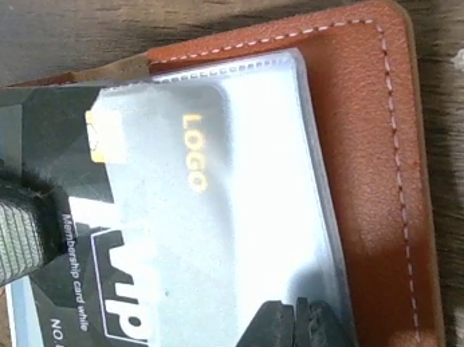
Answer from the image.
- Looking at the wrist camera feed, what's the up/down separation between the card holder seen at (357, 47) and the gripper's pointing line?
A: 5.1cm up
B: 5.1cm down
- A
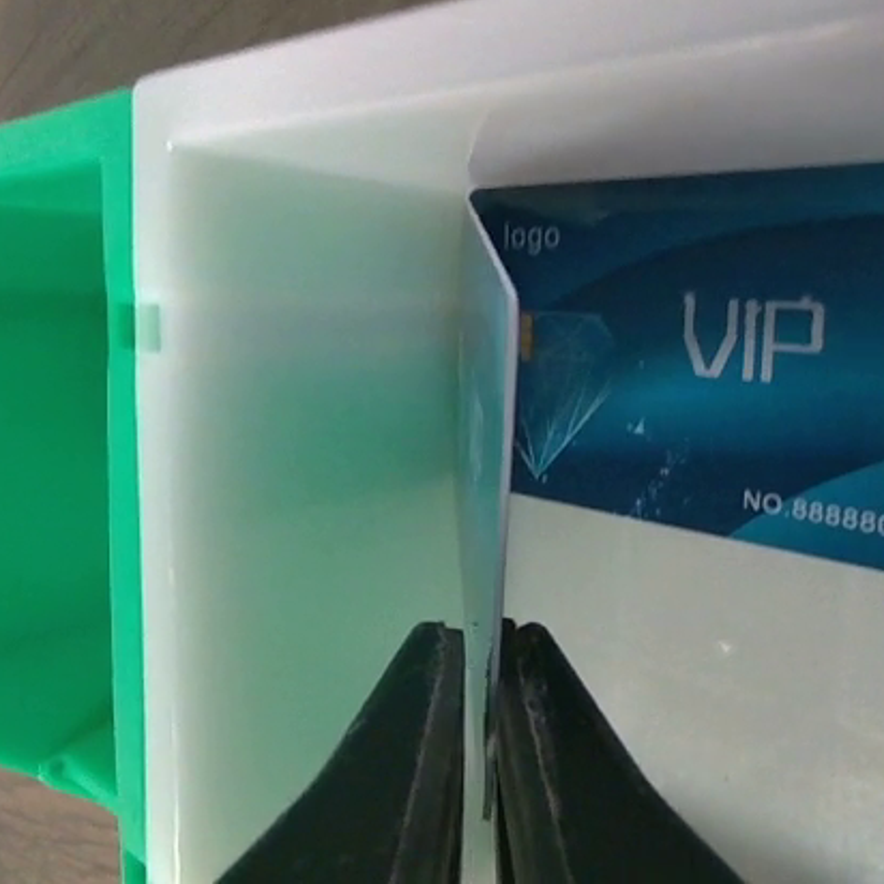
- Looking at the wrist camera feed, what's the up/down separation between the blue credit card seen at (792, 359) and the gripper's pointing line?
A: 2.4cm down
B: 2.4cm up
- B
